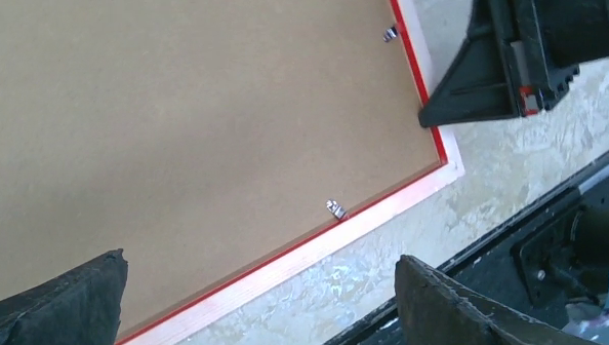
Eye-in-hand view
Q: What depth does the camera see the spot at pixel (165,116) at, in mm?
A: It's 273 mm away.
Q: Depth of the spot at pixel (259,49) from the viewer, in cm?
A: Close to 30.7 cm.
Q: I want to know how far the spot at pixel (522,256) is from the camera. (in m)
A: The camera is 0.431 m from the spot at pixel (522,256).
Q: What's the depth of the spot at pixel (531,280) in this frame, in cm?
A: That's 43.7 cm.
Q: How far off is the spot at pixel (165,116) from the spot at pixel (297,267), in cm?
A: Around 13.7 cm.
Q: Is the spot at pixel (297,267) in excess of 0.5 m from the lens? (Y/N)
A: N.
